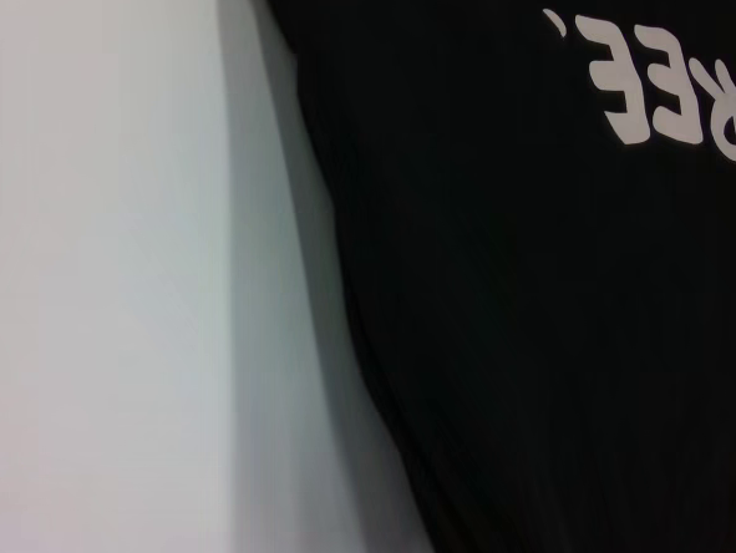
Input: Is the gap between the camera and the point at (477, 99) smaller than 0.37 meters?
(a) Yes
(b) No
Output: a
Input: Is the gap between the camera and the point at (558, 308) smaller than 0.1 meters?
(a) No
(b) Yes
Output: a
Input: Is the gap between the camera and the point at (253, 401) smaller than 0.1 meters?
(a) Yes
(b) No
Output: b
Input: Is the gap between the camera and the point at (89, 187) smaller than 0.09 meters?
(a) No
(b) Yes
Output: a
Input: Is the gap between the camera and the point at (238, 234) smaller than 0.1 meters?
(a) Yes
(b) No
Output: b
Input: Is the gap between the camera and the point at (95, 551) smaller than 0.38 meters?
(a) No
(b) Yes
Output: b
